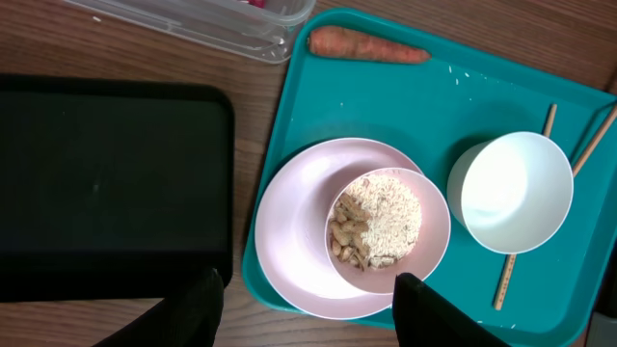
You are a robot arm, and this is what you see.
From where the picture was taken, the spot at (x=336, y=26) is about 0.284 metres away.
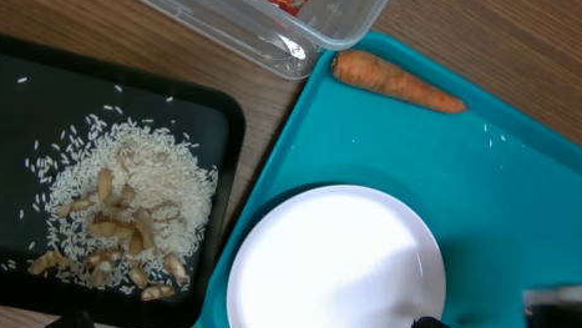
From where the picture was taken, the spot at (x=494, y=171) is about 0.377 metres away.
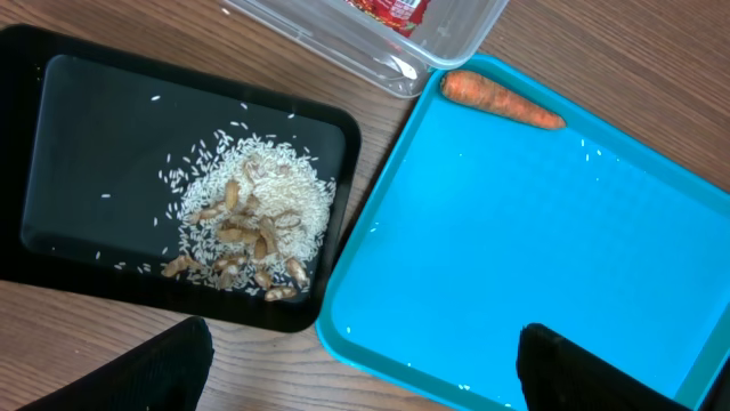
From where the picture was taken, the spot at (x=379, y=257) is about 0.343 metres away.
